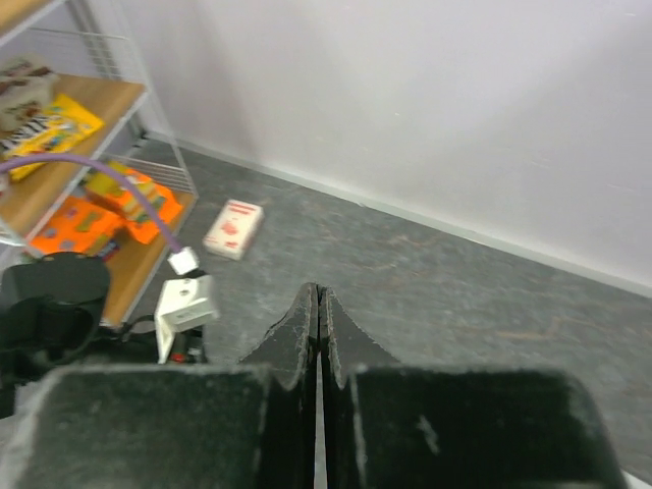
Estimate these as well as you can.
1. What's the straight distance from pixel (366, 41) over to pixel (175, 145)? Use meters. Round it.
It comes to 0.46 meters.
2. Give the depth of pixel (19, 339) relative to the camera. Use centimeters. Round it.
Close to 28 centimeters.
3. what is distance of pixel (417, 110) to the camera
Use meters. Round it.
Maybe 0.62 meters.
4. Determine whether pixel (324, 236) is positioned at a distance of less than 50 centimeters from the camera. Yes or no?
no
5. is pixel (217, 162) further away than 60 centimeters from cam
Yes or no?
yes
